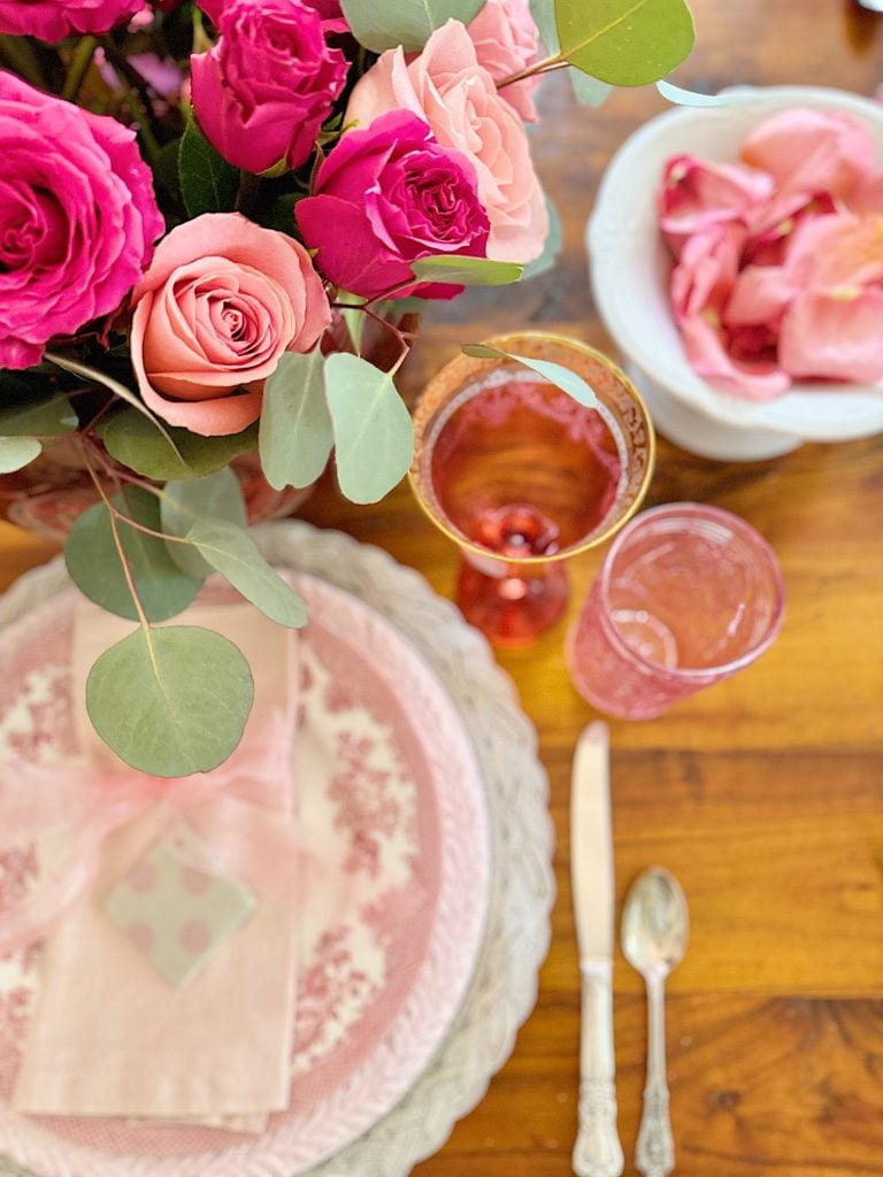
1. How wide does the hand have to open to take the pink textured tumbler seen at column 675, row 608? In metres, please.
0.078
2. Say which is physically larger, the spoon bowl seen at column 654, row 922 or the pink napkin seen at column 118, row 985.
pink napkin
3. How wide is the pink drinking glass seen at column 528, row 476 where the fingers would close on it? In metres, please.
0.097
